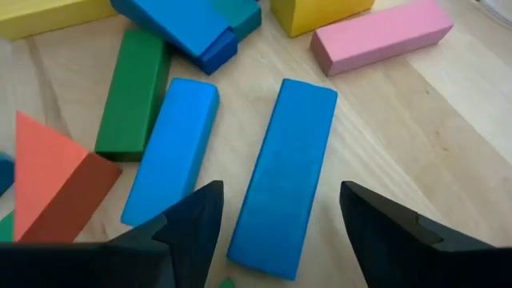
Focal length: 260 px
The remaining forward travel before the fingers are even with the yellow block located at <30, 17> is 7.6 centimeters.
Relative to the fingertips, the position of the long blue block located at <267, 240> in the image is lower.
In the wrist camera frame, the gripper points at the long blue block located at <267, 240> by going down.
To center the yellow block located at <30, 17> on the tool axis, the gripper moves 14.8 centimeters to the left and 7.3 centimeters up.
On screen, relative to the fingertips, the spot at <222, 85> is higher.
